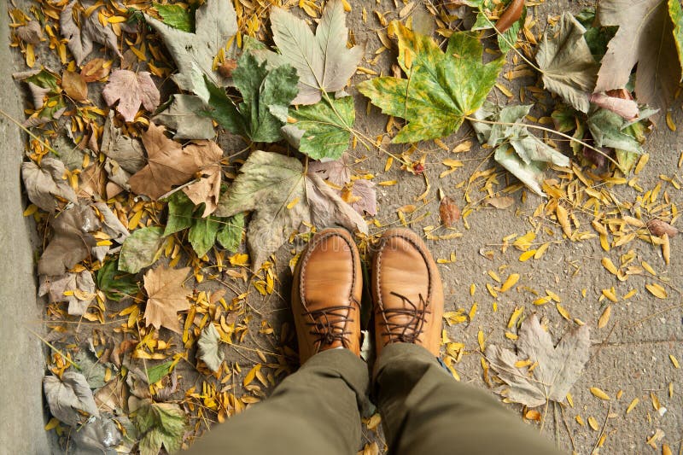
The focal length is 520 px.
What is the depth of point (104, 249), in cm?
75.8
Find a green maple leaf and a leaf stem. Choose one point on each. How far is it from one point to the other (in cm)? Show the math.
Green maple leaf: at (433, 85), depth ~ 74.2 cm
Leaf stem: at (546, 131), depth ~ 78.8 cm
Offset across the image ~ 18.8 cm
Depth offset = 78.8 - 74.2 = 4.6 cm
Straight-line distance = sqrt(offset across the image**2 + depth offset**2) = sqrt(18.8**2 + 4.6**2) = 19.4 cm
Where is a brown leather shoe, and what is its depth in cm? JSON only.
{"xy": [328, 294], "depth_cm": 78.8}
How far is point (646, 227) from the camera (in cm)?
81.0
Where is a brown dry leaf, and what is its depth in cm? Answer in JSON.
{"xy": [546, 368], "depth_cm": 79.8}
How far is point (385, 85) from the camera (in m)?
0.76
